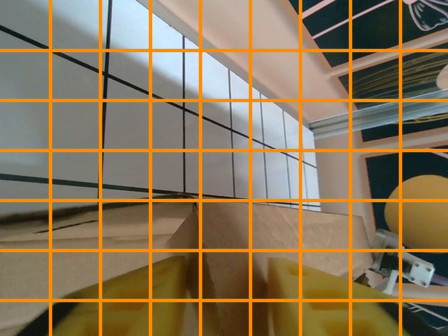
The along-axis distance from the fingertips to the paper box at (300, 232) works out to 4.0 cm.
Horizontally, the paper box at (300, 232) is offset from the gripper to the right.
